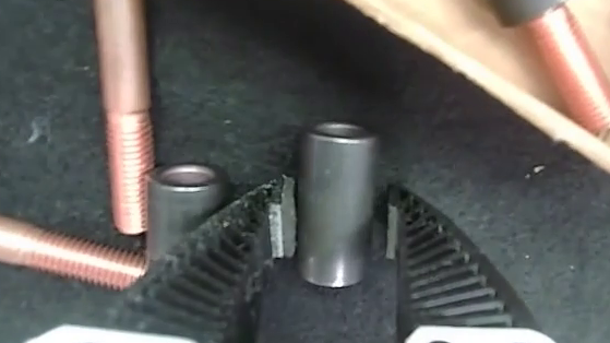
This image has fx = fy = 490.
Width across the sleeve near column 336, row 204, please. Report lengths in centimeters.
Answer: 1.8 centimeters
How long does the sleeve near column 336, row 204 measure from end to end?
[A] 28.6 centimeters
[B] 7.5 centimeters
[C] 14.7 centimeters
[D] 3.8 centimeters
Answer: D
